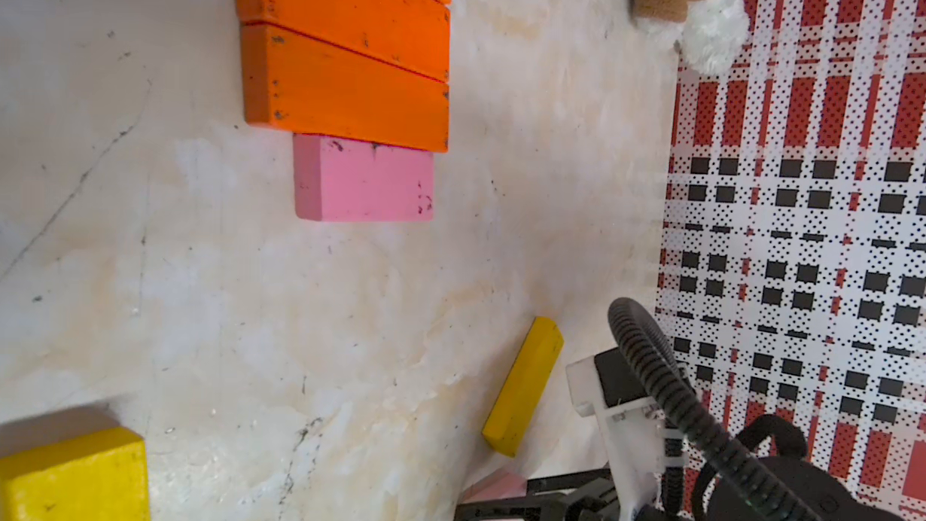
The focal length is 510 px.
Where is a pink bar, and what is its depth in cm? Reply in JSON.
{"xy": [357, 181], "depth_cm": 19.9}
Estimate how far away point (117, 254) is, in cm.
14.7
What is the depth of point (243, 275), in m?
0.180
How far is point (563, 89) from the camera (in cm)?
35.8
